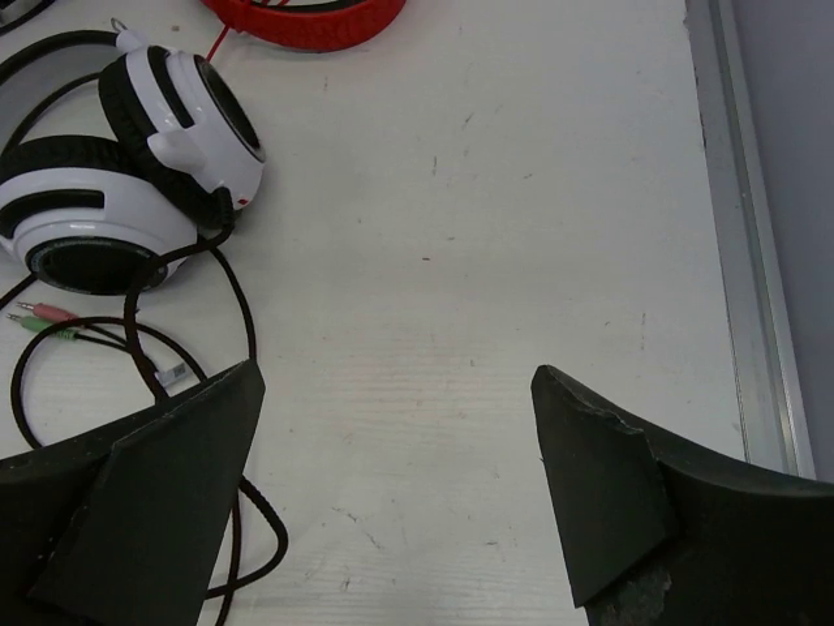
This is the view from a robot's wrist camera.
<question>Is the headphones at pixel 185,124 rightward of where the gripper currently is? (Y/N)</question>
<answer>N.</answer>
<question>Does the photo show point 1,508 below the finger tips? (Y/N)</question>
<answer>Y.</answer>
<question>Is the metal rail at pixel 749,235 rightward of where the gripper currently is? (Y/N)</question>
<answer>Y.</answer>
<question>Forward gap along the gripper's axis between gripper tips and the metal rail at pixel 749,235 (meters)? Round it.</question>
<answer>0.18 meters.</answer>
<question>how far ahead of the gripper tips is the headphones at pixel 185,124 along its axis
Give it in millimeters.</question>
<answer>154 millimeters.</answer>
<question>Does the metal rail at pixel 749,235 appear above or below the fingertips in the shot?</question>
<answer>Above.</answer>
